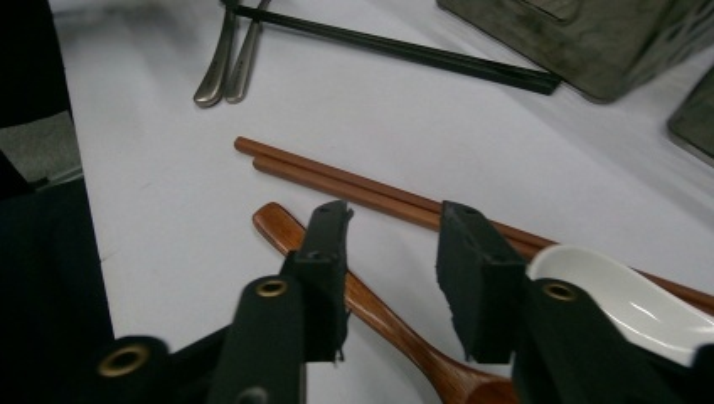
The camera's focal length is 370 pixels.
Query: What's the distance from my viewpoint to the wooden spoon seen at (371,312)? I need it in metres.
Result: 0.139 metres
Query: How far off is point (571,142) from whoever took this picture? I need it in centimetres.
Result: 18.5 centimetres
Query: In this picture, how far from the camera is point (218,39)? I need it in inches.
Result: 11.2 inches
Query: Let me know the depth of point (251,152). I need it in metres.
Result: 0.204 metres
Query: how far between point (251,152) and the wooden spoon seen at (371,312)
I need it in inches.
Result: 4.5 inches
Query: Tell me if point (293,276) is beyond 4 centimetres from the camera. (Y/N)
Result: Y
